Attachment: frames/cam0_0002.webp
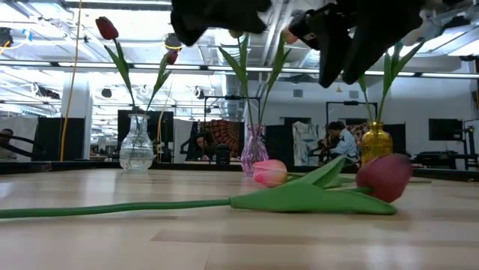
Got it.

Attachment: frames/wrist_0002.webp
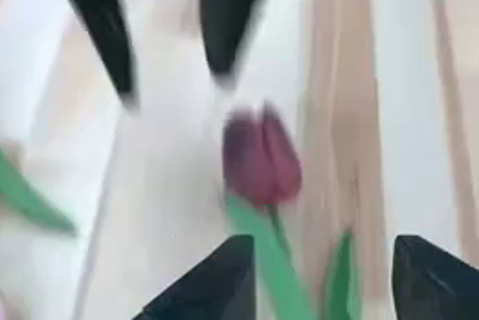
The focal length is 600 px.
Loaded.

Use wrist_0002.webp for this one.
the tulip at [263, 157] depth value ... 25.3 cm.
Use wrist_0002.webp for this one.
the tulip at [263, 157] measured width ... 3.1 cm.
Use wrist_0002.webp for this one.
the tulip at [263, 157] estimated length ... 4.4 cm.
